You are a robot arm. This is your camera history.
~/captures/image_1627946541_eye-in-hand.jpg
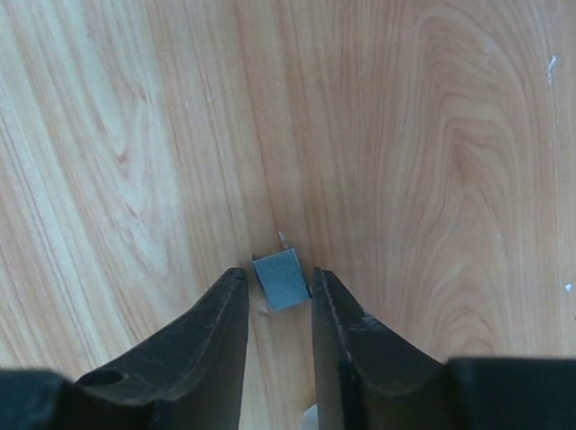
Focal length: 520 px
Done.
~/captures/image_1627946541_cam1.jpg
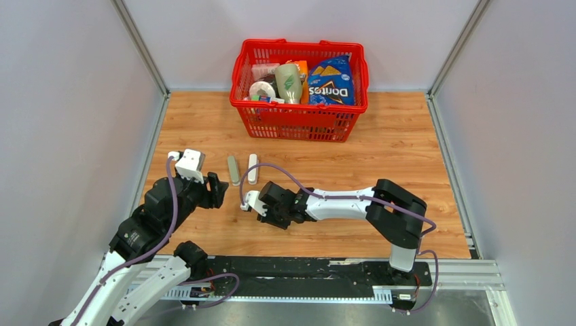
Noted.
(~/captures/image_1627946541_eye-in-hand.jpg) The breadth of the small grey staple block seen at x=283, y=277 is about 1.2cm.
